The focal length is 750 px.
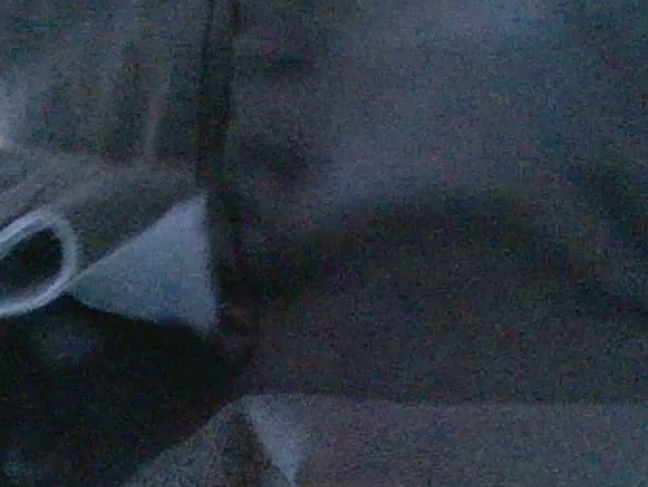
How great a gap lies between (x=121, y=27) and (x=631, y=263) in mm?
159

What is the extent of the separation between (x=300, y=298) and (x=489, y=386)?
0.182 ft

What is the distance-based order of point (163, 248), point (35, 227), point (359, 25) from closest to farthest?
1. point (35, 227)
2. point (163, 248)
3. point (359, 25)

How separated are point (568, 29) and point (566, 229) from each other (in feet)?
0.14

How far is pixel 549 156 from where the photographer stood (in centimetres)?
16.4

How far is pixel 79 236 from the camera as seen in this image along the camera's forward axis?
0.363 feet

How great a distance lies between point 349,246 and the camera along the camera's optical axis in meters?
0.19

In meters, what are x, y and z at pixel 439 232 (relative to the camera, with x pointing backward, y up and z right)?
(-0.178, 0.002, 0.027)

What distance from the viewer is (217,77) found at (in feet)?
0.68

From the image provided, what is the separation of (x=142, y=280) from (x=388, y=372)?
0.06 meters

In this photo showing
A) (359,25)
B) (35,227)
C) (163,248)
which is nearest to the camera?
(35,227)

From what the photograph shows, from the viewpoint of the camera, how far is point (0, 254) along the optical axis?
0.354 ft

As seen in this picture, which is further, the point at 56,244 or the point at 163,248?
the point at 163,248

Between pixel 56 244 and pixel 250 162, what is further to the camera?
pixel 250 162

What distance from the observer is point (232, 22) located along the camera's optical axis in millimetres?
204

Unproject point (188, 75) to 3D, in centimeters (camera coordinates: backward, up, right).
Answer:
(-21.0, 4.7, -3.8)

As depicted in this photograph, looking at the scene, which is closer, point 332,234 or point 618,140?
point 618,140

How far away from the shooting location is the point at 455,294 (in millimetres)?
178

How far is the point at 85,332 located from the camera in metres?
0.18

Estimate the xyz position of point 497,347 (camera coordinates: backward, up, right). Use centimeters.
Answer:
(-17.2, -2.4, 4.0)

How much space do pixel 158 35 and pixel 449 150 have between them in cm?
9.6

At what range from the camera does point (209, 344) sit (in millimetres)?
201
